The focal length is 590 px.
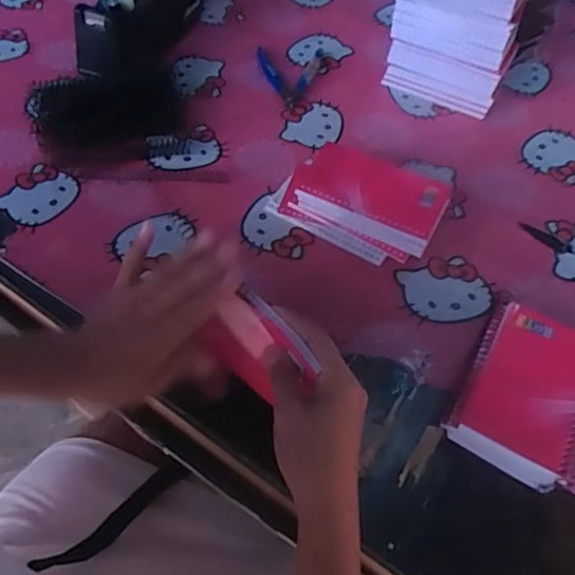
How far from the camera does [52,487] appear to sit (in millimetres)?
600

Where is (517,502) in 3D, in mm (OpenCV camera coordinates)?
(171, 161, 465)

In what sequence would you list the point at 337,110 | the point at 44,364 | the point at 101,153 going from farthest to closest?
the point at 337,110 → the point at 101,153 → the point at 44,364

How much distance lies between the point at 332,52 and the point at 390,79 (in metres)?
0.098

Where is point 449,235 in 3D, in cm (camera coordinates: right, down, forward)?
(16.2, -5.4, 60.8)

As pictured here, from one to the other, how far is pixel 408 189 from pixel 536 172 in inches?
7.49

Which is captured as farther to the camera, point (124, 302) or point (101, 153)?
point (101, 153)

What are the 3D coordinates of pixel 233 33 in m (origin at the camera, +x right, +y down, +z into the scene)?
(-0.075, -0.347, 0.793)

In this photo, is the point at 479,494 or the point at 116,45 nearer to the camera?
the point at 479,494

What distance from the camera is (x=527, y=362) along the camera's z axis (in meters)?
0.498

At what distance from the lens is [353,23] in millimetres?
828

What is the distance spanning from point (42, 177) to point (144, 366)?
0.966ft

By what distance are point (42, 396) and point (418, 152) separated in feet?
1.545

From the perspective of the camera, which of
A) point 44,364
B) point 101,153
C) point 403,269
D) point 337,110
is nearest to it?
point 44,364

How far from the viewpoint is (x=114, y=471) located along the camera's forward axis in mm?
628

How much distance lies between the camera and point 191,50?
757mm

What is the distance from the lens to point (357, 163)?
23.49 inches

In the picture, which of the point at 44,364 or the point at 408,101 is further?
the point at 408,101

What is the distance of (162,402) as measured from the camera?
47.4cm

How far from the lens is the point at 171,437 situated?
497 millimetres

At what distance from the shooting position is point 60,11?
0.794 meters

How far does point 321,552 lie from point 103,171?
438 millimetres

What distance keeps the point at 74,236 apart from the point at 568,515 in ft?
1.585
